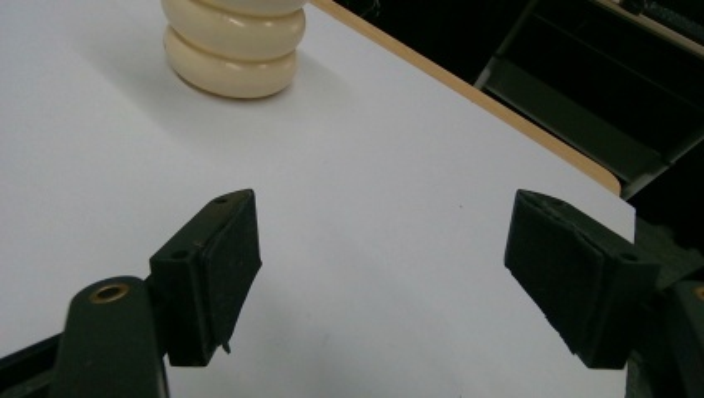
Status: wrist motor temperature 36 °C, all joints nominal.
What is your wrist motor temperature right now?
36 °C

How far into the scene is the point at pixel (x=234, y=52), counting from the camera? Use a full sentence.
The camera's distance to the point at pixel (x=234, y=52) comes out to 24.6cm.

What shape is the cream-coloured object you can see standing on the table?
Round, like stacked rings

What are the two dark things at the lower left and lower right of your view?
My gripper's fingers

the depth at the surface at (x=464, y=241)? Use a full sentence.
The estimated depth of the surface at (x=464, y=241) from the camera is 25.2cm.

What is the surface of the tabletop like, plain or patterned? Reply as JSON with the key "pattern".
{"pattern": "plain"}

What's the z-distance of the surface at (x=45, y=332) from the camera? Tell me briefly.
The surface at (x=45, y=332) lies at roughly 14.5cm from the camera.

